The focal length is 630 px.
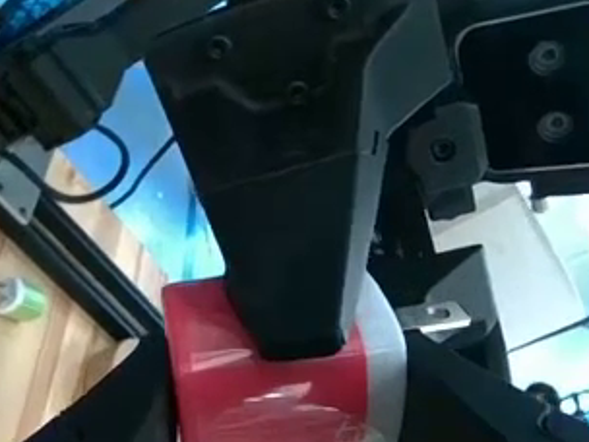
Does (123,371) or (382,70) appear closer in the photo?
(123,371)

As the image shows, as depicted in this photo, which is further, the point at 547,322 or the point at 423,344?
the point at 547,322

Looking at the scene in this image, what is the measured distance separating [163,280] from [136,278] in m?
0.078

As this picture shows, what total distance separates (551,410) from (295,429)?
0.114 feet

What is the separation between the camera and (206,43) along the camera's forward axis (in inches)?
4.83

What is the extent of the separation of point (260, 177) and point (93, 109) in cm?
42.1

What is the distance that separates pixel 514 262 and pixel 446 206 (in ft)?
1.057

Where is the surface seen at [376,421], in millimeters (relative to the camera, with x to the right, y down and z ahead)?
(12, 30, 94)

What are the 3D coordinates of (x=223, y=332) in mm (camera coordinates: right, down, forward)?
(-10, 16, 91)

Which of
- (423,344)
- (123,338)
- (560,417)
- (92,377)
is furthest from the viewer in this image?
(123,338)

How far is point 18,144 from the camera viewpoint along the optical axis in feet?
1.878

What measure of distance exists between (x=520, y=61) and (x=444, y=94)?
20 millimetres

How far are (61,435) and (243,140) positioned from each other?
0.200 ft

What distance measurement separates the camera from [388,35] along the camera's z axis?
0.387 feet

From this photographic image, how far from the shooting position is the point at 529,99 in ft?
0.545

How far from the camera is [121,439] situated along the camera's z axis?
66mm

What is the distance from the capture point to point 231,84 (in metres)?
0.121

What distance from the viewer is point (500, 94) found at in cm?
16.8

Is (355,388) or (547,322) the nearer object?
(355,388)

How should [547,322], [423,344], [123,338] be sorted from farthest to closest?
[123,338] → [547,322] → [423,344]

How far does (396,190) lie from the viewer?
6.55 inches

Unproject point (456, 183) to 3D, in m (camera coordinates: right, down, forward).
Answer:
(0.040, -0.009, 0.164)

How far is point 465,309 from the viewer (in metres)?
0.158
